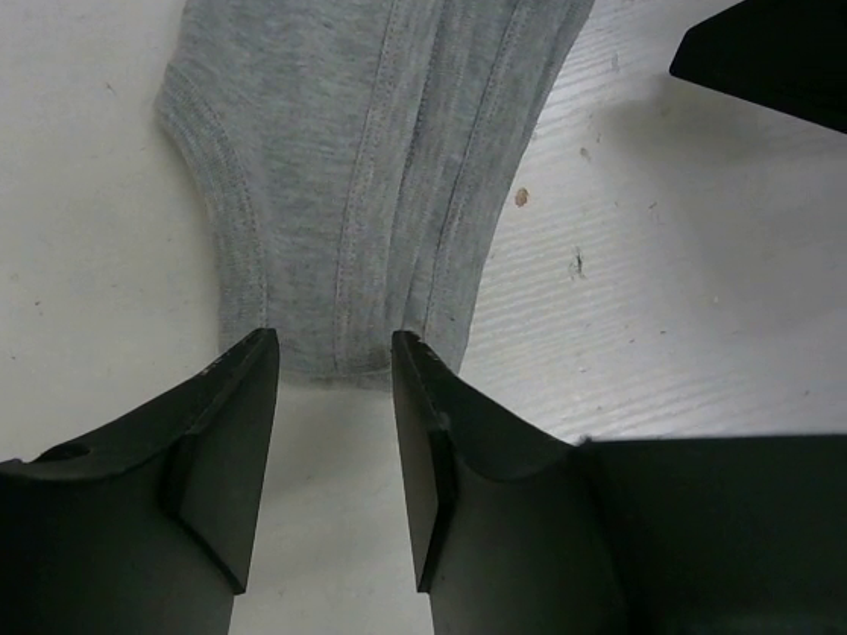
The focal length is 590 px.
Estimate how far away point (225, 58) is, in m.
0.177
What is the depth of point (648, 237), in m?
0.183
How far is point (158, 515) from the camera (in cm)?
6.9
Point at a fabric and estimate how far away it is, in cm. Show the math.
Position in the image: (369, 56)
Edge pixels: (181, 36), (519, 161)
Span in pixels = sqrt((519 - 181)^2 + (161 - 36)^2) = 360 px
Actual span ≈ 10.8 cm
Depth = focal length * actual span / span in pixels = 590 * 10.8 / 360 = 17.7 cm
